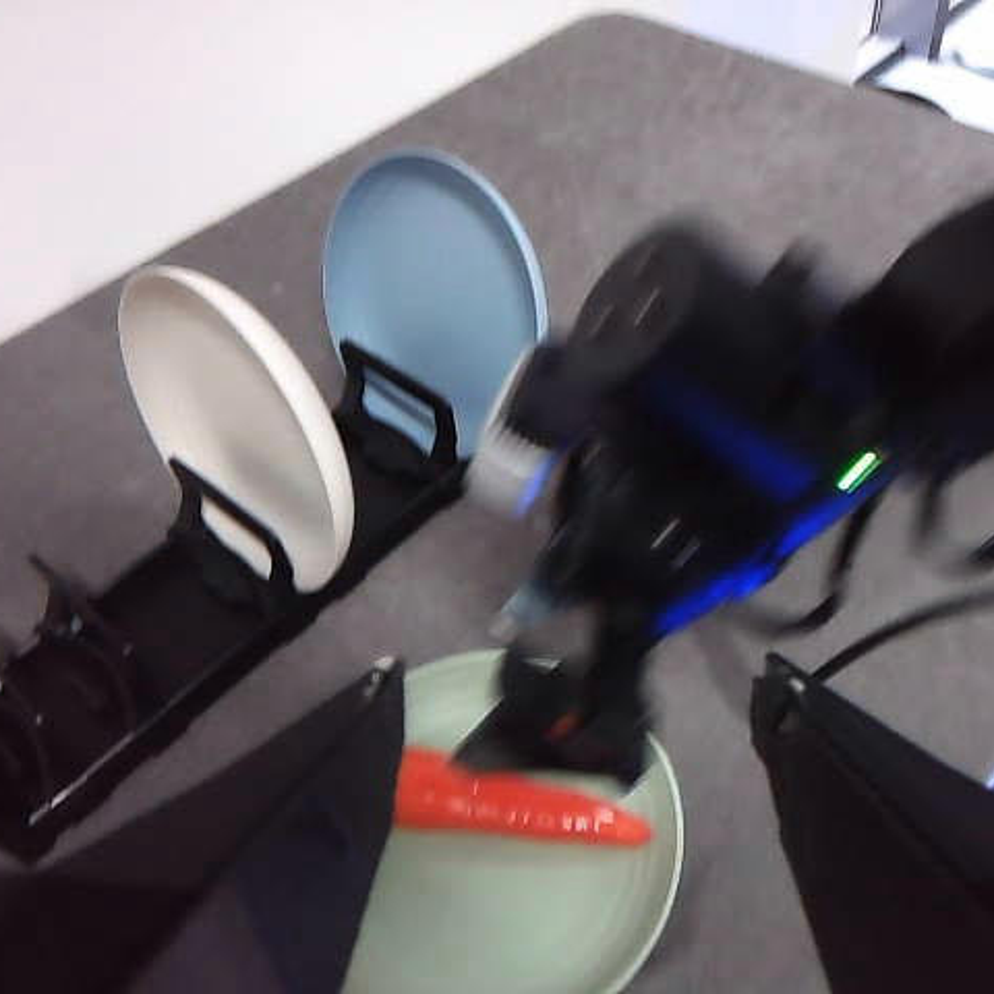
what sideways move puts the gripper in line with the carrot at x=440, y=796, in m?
Left by 0.07 m.
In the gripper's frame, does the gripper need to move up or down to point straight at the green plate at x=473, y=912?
Down.
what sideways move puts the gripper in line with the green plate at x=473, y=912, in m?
Left by 0.06 m.
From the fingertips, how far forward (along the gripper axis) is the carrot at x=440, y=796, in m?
0.29 m.
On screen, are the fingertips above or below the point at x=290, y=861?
Above.
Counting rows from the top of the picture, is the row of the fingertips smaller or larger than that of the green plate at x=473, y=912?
Smaller.
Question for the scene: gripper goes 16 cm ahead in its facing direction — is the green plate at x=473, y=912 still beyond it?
Yes.
